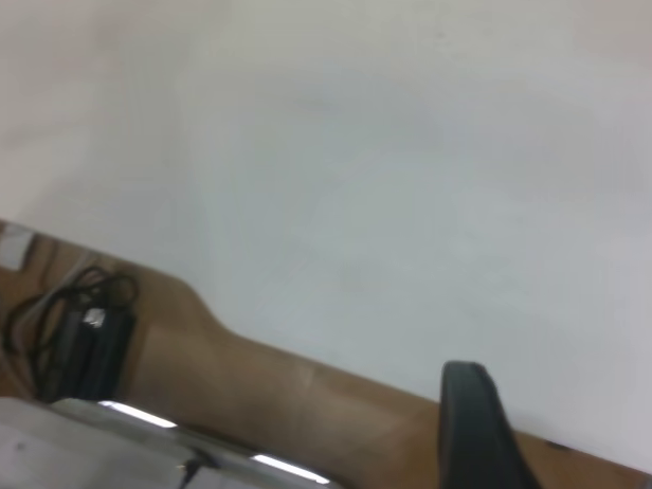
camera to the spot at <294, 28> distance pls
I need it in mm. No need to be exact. 488mm
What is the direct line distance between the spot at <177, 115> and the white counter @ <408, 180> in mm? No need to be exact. 179mm
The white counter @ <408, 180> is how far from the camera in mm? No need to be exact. 456mm
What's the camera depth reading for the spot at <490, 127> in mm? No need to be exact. 458mm
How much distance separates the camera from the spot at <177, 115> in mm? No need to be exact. 483mm
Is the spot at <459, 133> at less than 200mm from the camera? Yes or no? no
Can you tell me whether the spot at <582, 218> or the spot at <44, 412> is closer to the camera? the spot at <582, 218>
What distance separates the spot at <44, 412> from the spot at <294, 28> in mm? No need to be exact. 599mm
